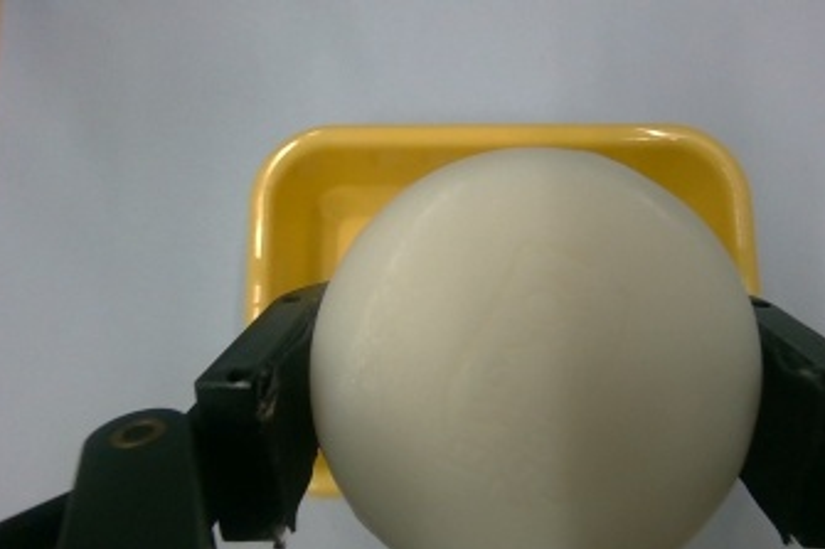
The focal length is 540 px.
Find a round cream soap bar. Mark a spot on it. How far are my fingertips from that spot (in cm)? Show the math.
Where the fingertips would meet: pixel (504, 326), depth ≈ 11.2 cm
Round cream soap bar: pixel (538, 350), depth ≈ 6.0 cm
Ahead = object depth - fingertip depth = 6.0 - 11.2 = -5.2 cm
Right of the fingertips ≈ 0.0 cm
Down from the fingertips ≈ 0.0 cm
Distance = √(ahead² + right² + down²) = √((-5.2)² + 0.0² + 0.0²) = 5.2 cm
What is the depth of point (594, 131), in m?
0.14
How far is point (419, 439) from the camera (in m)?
0.06
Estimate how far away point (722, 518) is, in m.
0.16
